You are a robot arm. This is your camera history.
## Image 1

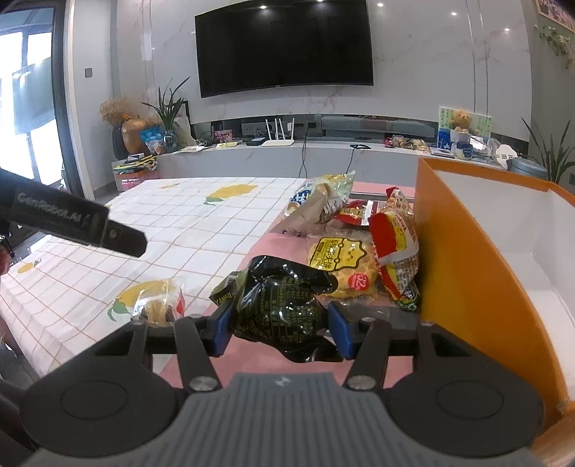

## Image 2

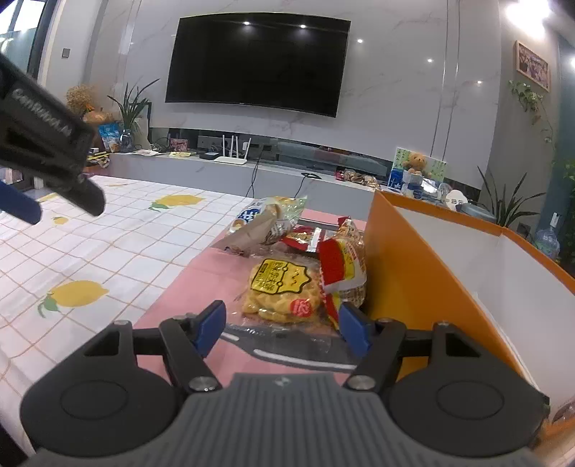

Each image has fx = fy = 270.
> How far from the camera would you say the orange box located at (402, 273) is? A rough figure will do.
7 inches
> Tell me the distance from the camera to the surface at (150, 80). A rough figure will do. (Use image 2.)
63 inches
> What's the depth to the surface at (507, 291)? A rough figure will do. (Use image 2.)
10 inches
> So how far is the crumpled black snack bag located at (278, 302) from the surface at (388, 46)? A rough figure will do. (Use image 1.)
69 inches
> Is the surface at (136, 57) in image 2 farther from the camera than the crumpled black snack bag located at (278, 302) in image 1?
Yes
